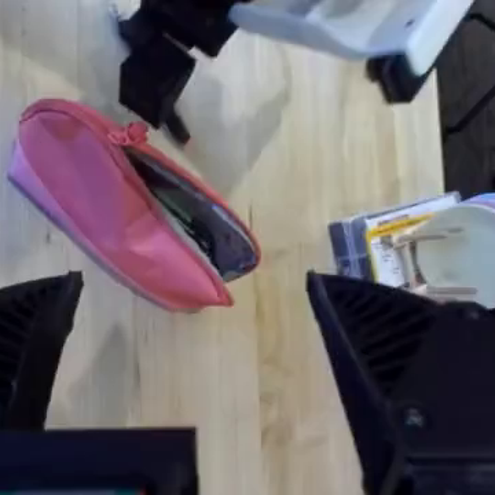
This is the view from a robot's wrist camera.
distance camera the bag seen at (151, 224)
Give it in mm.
~402 mm.
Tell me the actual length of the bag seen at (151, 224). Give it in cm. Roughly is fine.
~23 cm.
